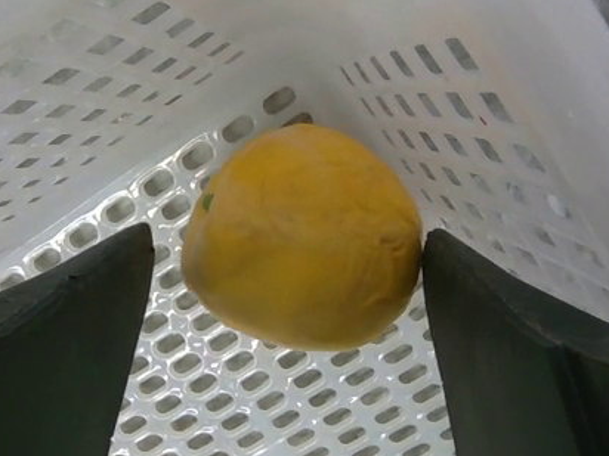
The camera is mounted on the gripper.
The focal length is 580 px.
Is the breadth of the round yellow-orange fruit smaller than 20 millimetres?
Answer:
No.
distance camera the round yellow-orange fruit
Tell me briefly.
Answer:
126 millimetres from the camera.
